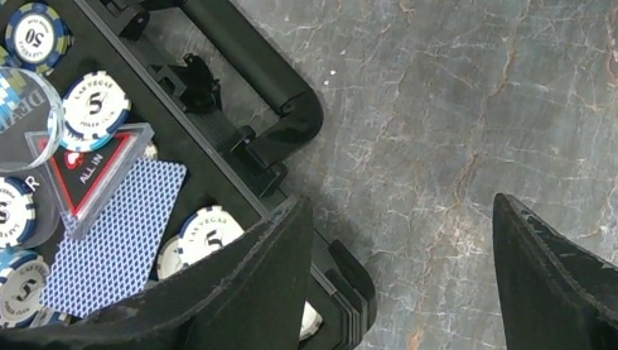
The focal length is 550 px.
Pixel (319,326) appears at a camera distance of 296 mm.
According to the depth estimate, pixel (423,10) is 306 mm from the camera.
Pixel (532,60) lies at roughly 286 mm from the camera.
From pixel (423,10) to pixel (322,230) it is 140 mm.
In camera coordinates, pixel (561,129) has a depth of 283 mm.
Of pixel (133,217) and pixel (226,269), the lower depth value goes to pixel (226,269).
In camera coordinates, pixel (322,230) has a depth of 319 mm.
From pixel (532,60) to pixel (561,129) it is 42 mm.
